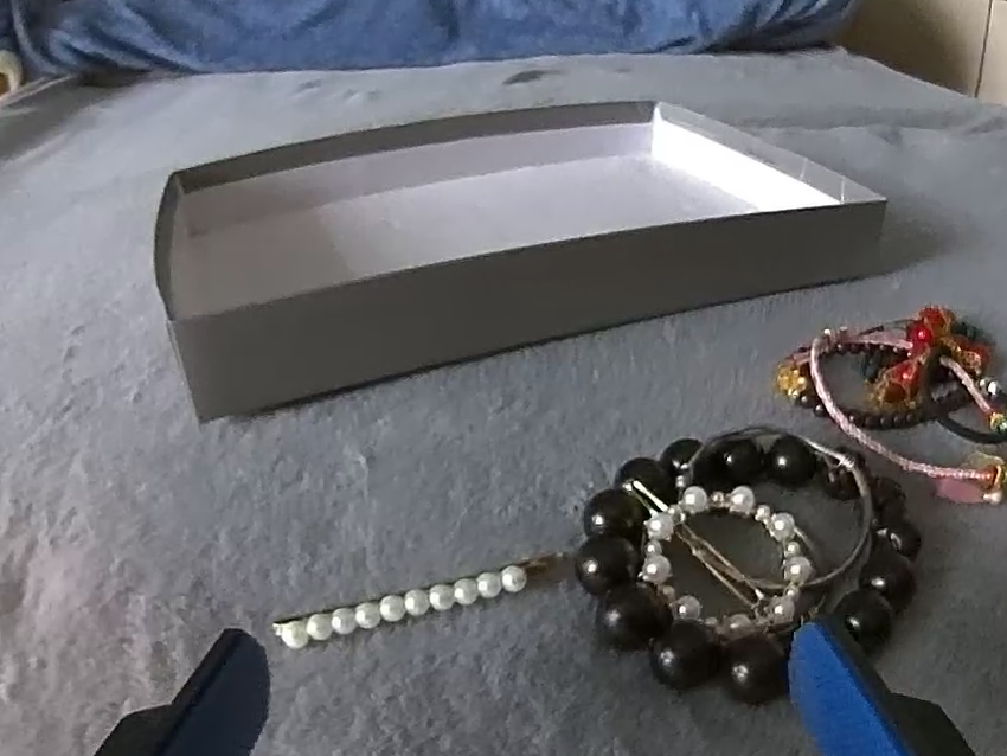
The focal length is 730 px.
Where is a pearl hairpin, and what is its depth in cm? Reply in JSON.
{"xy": [318, 626], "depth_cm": 15.3}
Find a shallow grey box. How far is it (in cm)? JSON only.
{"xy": [338, 262], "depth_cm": 30.8}
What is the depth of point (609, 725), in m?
0.14
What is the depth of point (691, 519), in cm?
17.9
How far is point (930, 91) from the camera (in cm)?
79.1
